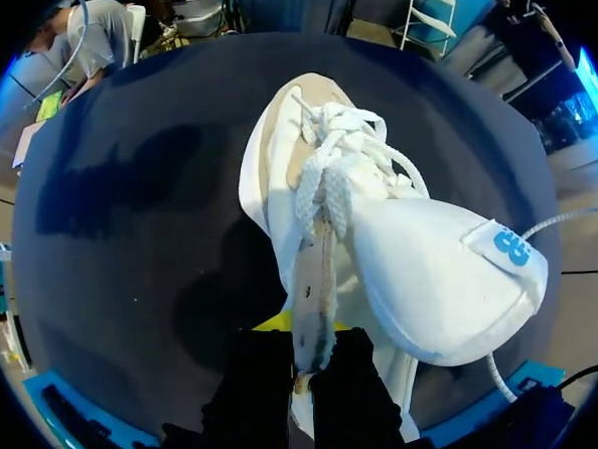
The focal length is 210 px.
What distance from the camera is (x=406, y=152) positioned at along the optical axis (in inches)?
8.55

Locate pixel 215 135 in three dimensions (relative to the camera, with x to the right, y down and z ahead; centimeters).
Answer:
(-9.1, -9.7, 20.6)

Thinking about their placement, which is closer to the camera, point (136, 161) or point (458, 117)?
point (136, 161)

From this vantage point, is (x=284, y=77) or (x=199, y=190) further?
(x=284, y=77)

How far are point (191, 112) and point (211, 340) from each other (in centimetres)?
25.7

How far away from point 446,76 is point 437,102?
11.1cm

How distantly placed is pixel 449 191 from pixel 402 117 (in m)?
0.112

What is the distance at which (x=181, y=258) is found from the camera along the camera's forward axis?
18.7 cm

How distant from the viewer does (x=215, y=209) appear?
0.195m

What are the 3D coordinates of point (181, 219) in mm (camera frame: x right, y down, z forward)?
(-118, -5, 192)

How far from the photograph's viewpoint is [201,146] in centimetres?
20.4

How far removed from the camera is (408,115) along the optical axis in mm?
226

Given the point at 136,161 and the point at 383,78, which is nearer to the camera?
the point at 136,161

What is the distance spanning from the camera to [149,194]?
0.633 ft

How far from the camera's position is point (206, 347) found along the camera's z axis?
0.575 ft

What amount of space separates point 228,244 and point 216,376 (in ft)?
0.473

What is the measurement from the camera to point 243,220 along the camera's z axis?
19.5cm

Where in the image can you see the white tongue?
(436, 283)
